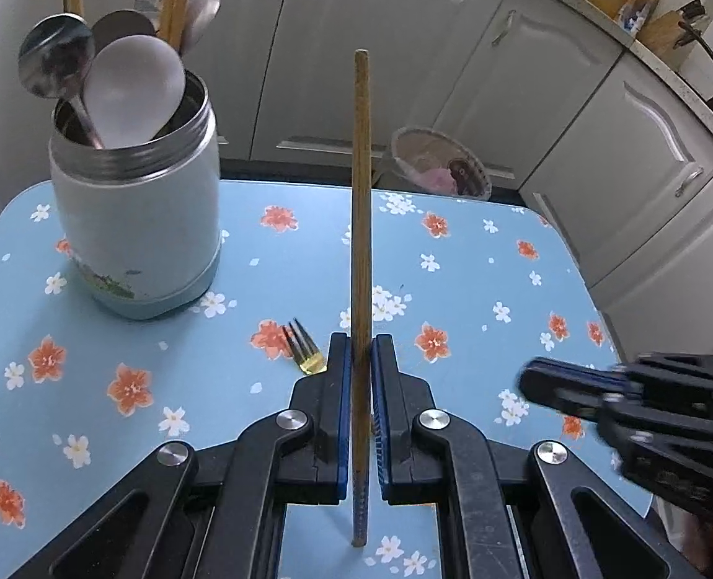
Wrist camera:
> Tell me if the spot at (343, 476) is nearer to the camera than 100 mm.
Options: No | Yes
Yes
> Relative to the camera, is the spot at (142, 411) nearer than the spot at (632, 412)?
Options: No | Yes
No
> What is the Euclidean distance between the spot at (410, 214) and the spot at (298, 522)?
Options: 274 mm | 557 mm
274 mm
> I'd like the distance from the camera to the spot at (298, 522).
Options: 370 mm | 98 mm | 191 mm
191 mm
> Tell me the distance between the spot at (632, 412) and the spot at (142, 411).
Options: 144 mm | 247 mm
247 mm
